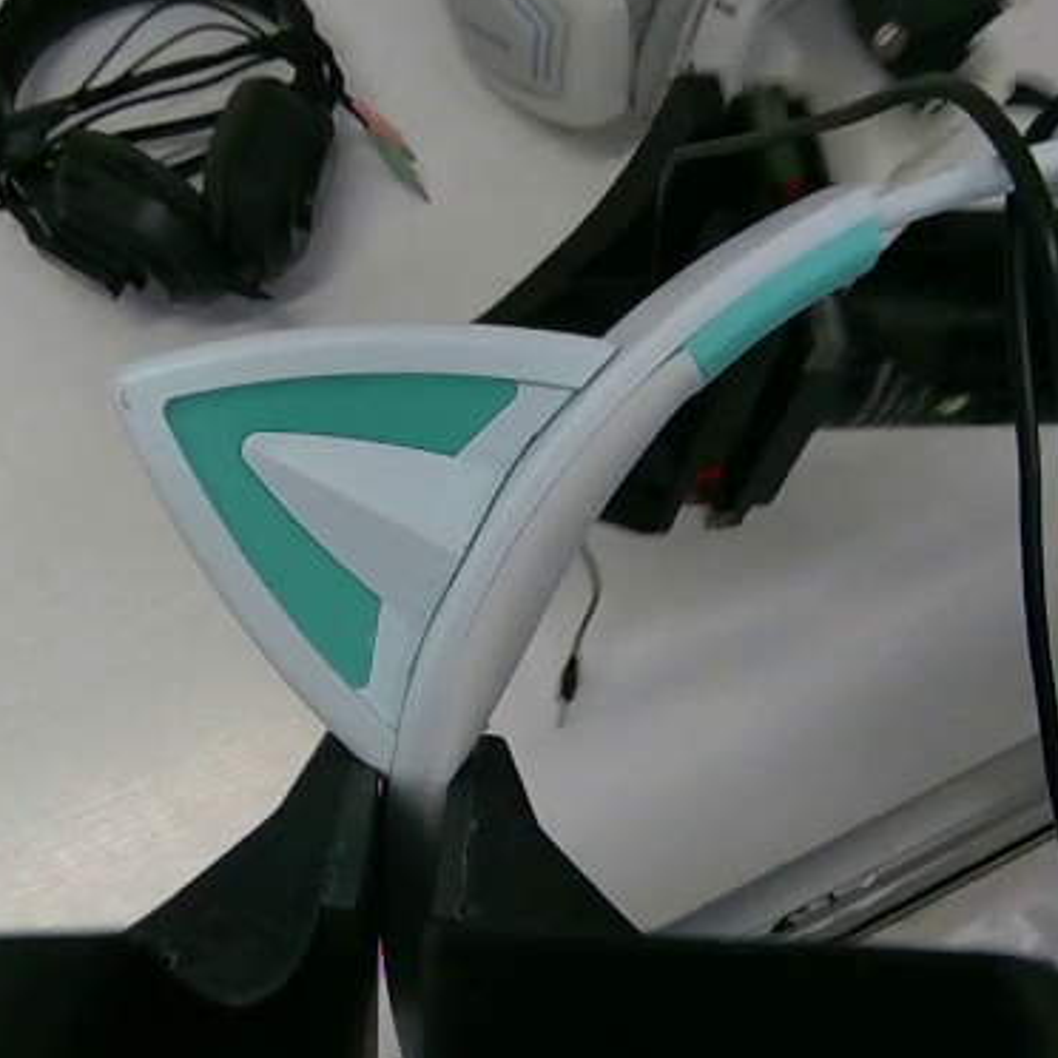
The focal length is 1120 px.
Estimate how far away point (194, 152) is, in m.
0.486
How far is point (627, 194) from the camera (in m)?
0.276
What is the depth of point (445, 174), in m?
0.546
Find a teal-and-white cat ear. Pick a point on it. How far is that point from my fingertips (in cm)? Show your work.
Where the fingertips would meet: pixel (423, 749), depth ≈ 14.9 cm
Teal-and-white cat ear: pixel (328, 465), depth ≈ 11.7 cm
Ahead = object depth − fingertip depth = 11.7 − 14.9 = -3.2 cm
Right of the fingertips ≈ -0.9 cm
Down from the fingertips ≈ -3.3 cm
Distance = √(ahead² + right² + down²) = √((-3.2)² + (-0.9)² + (-3.3)²) = 4.7 cm
